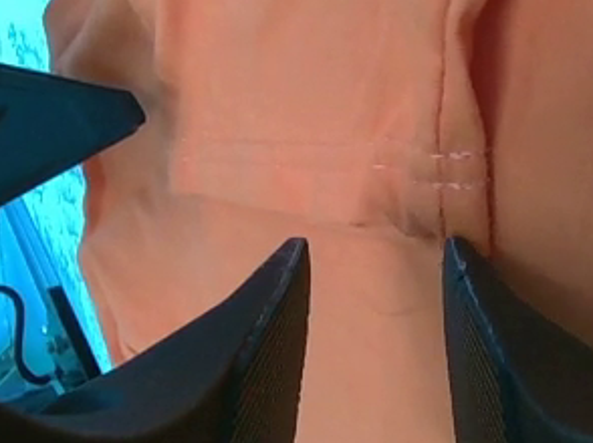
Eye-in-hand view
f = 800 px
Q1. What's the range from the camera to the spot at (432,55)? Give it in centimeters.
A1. 14.0 cm.

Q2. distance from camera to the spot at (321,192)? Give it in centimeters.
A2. 18.7 cm.

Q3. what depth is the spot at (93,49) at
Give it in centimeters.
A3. 28.8 cm.

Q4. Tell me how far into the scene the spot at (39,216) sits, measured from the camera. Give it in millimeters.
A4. 557 mm.

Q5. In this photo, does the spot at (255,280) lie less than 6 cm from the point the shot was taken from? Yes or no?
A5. No.

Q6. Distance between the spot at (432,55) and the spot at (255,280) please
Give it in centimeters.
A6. 5.2 cm.

